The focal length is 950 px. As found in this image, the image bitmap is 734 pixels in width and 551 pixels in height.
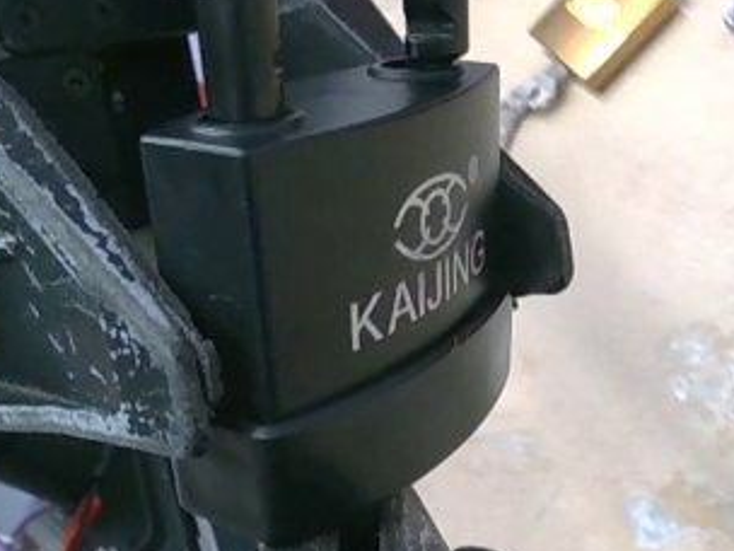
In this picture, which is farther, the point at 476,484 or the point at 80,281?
the point at 476,484

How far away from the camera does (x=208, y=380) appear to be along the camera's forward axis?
10.1 cm

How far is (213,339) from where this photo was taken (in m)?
0.103

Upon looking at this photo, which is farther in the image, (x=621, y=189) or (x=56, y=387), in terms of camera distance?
(x=621, y=189)

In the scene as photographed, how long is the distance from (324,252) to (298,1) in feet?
0.263

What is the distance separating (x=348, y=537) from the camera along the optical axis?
118 millimetres

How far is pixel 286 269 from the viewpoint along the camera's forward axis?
0.318 feet

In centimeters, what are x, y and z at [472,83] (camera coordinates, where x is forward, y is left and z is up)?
(11.6, -1.2, 2.3)

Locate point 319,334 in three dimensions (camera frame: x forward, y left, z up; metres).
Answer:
(0.103, 0.005, -0.006)

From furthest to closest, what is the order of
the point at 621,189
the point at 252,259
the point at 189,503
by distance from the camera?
the point at 621,189 → the point at 189,503 → the point at 252,259

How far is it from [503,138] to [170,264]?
0.336m

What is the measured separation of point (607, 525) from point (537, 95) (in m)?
0.204

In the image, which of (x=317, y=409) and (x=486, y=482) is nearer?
(x=317, y=409)

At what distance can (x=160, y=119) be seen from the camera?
19.1 cm

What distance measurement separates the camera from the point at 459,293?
0.399ft

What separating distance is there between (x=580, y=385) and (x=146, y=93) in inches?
7.66

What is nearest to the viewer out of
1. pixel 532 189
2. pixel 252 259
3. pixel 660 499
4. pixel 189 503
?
pixel 252 259

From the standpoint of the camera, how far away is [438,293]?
0.382ft

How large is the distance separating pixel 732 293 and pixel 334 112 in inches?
9.09

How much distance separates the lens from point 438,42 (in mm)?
124

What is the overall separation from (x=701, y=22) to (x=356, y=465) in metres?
0.316

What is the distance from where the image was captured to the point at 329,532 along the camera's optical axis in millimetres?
113

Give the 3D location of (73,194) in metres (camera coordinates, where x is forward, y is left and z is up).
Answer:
(0.110, 0.033, 0.009)
